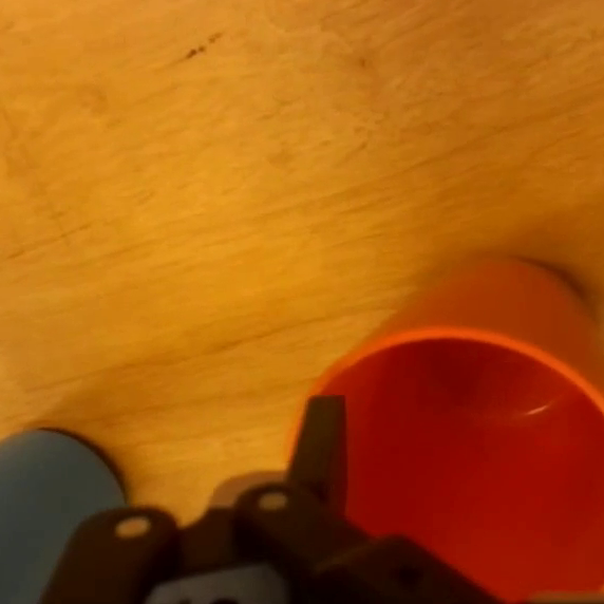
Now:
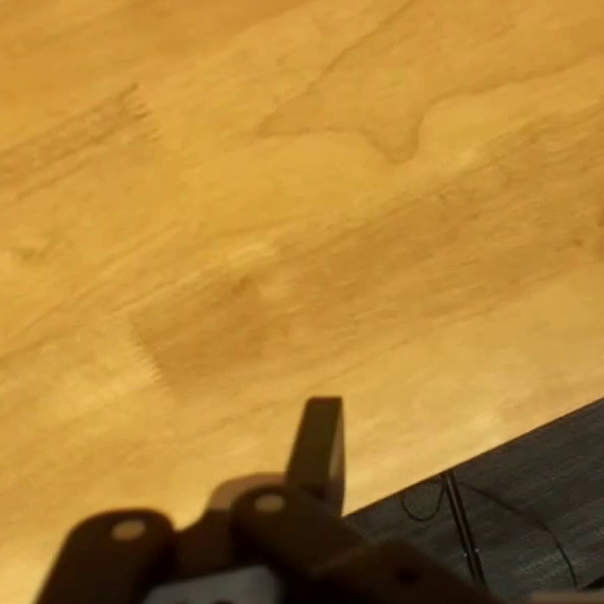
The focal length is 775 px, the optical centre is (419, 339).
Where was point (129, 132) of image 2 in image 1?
out of view
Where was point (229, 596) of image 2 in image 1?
on the gripper
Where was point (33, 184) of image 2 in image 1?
out of view
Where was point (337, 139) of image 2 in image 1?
out of view
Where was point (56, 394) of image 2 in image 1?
out of view
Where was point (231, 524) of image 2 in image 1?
on the gripper
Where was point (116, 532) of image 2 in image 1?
on the gripper
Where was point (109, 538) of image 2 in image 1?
on the gripper
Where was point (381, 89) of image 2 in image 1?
out of view
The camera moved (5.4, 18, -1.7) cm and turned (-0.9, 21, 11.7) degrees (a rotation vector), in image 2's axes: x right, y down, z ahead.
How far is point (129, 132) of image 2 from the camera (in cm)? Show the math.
In image 1: out of view, so can't triangulate
Depth: about 29.8 cm
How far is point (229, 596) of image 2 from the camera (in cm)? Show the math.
In image 1: it moves with the camera, so can't triangulate
Depth: about 11.0 cm
